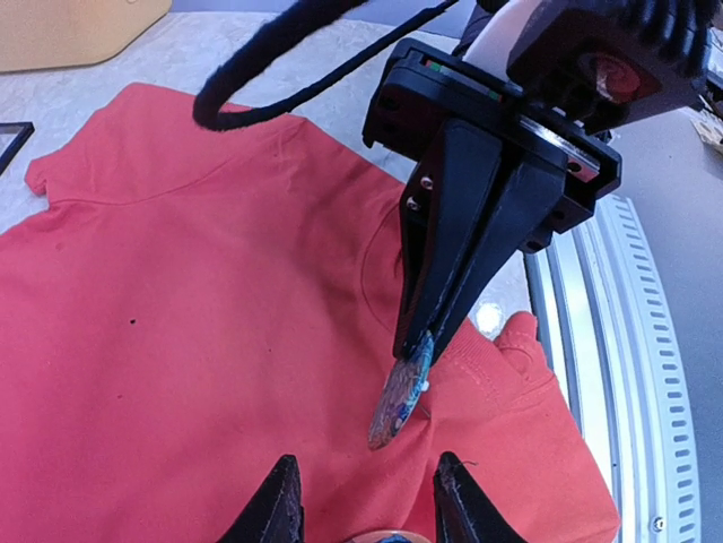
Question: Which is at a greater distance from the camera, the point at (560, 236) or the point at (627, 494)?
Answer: the point at (560, 236)

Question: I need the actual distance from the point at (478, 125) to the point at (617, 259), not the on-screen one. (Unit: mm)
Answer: approx. 228 mm

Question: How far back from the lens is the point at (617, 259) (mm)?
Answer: approx. 275 mm

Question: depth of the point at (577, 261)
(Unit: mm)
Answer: approx. 269 mm

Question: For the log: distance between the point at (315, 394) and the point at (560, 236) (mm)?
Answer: approx. 214 mm

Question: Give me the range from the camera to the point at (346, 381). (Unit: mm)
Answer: approx. 200 mm

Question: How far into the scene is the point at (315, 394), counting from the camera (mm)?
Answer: approx. 194 mm

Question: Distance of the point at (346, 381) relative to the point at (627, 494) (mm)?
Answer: approx. 189 mm

